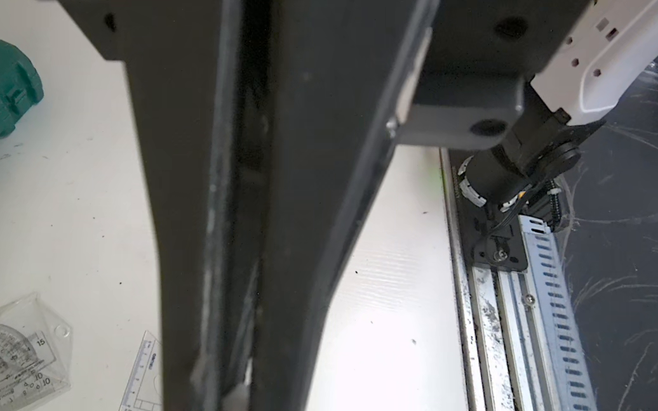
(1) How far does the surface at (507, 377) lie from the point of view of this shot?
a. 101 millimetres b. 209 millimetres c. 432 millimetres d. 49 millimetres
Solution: c
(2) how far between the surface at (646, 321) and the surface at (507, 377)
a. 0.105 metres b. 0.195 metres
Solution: b
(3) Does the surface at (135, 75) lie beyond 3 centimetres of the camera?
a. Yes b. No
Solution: a
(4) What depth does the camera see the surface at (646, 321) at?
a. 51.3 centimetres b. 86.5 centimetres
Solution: a
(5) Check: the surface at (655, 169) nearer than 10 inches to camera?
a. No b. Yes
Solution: a
